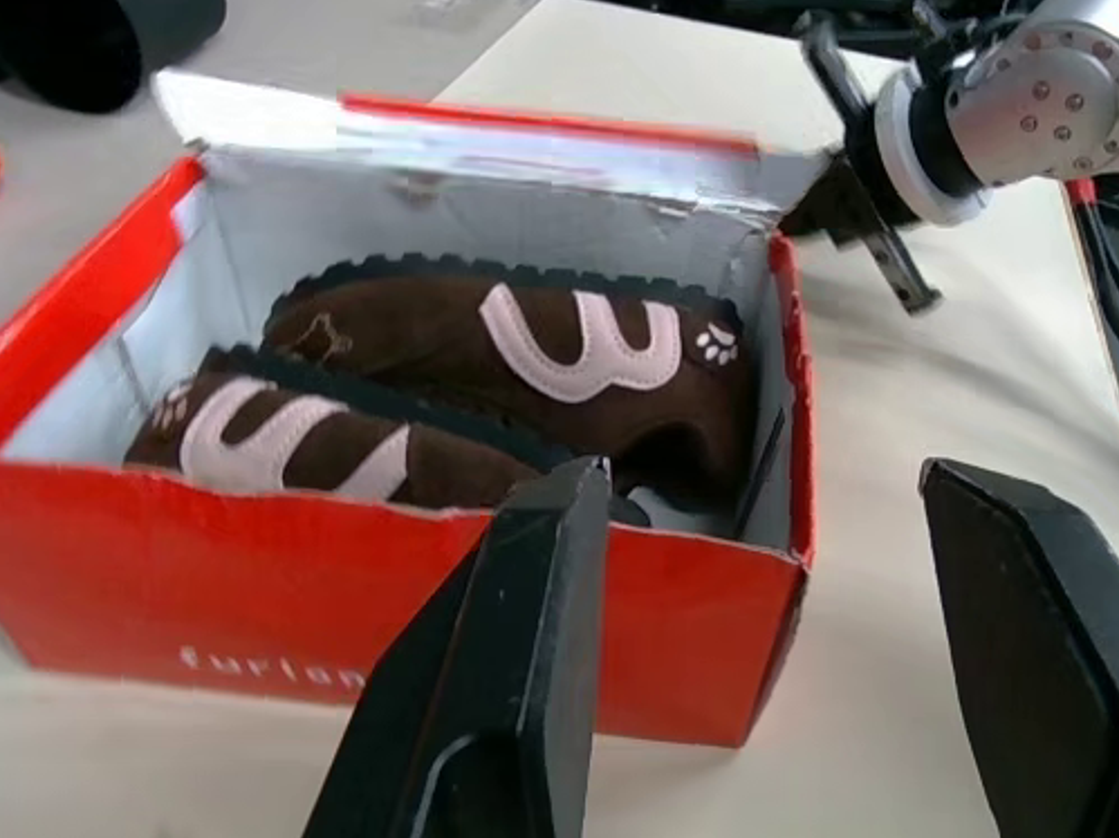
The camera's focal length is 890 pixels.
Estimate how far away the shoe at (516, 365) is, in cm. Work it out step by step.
Actual span ≈ 14.5 cm
Endpoints: (268, 326), (755, 403)
Span in the image = sqrt((755 - 268)^2 + (403 - 326)^2) = 493 px
Depth = focal length * actual span / span in the image = 890 * 14.5 / 493 = 26.2 cm
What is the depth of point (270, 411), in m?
0.217
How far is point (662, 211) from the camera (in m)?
0.284
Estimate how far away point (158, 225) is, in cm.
25.3
